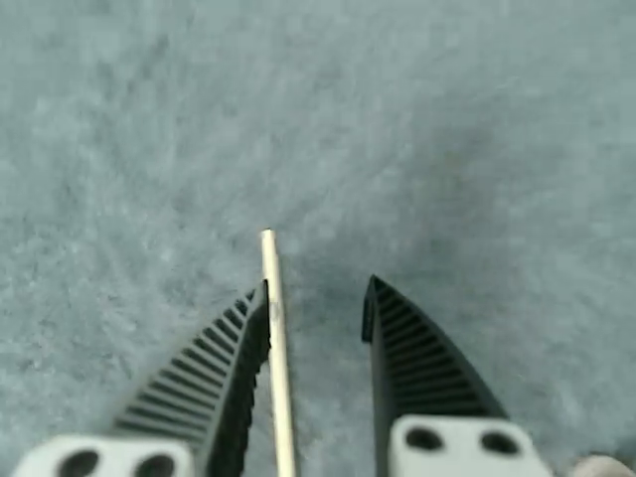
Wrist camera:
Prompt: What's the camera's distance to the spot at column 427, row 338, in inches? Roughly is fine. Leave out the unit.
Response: 4

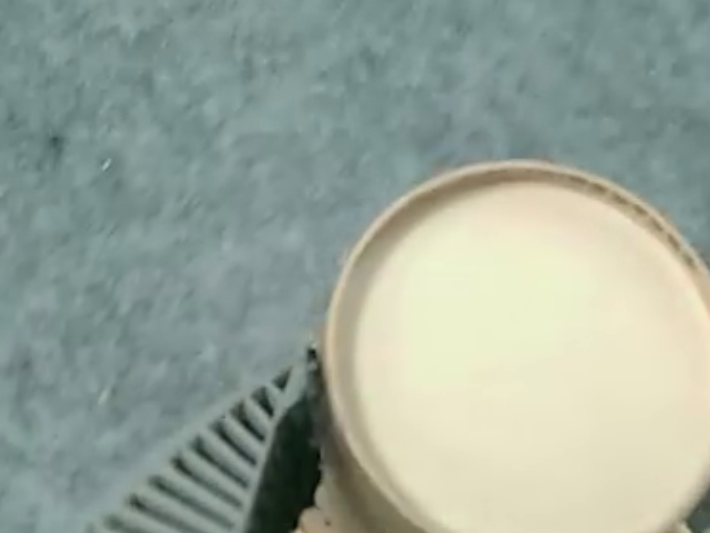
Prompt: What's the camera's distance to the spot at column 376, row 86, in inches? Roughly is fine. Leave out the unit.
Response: 8

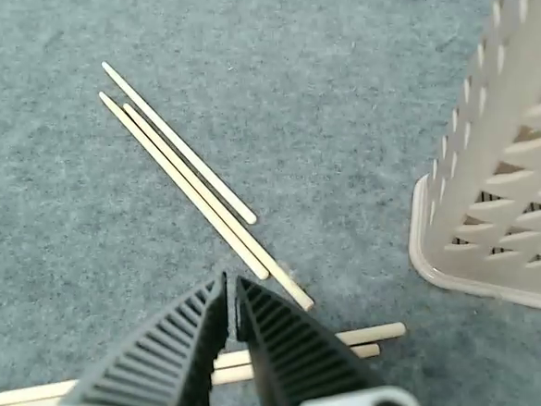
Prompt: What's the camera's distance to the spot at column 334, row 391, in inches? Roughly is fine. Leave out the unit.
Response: 3

